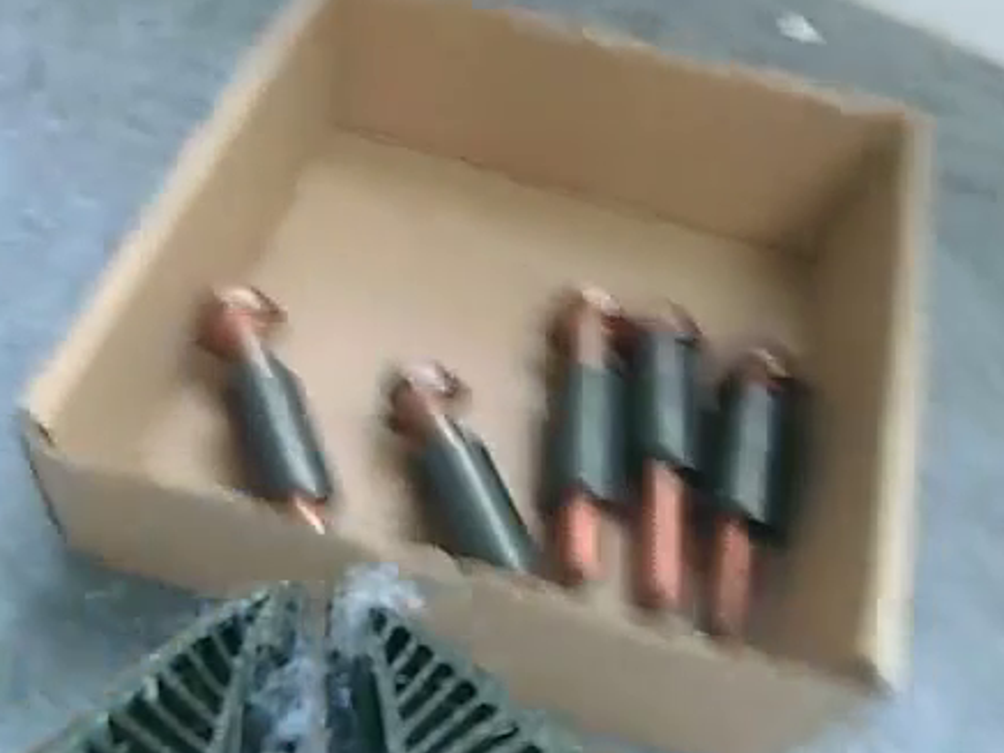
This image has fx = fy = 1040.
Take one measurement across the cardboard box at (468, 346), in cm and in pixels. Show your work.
True size: about 15.2 cm
Edges: (117, 255), (915, 463)
Apparent size = sqrt((915 - 117)^2 + (463 - 255)^2) = 825 px
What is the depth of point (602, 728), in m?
0.204
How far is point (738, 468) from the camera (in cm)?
22.0
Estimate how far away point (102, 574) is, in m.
0.216
